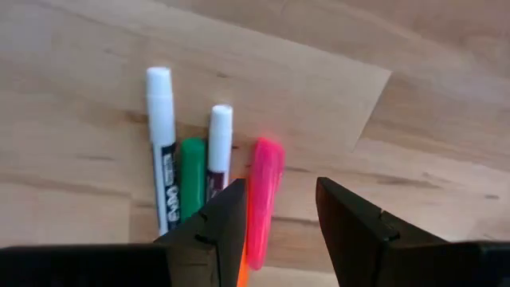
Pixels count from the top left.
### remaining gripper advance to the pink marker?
1.6cm

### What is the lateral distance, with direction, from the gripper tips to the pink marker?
0.8cm to the left

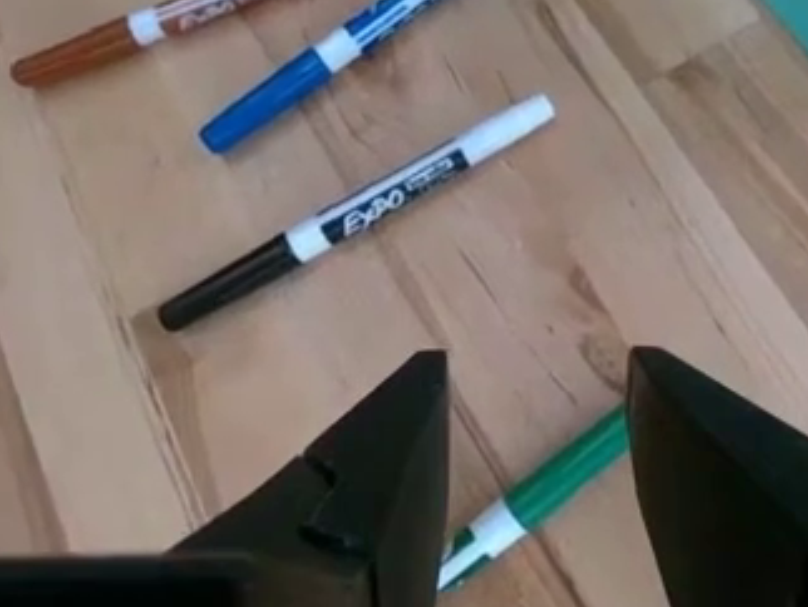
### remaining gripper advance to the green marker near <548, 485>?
8.4cm

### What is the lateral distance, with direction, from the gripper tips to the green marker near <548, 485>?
1.0cm to the right

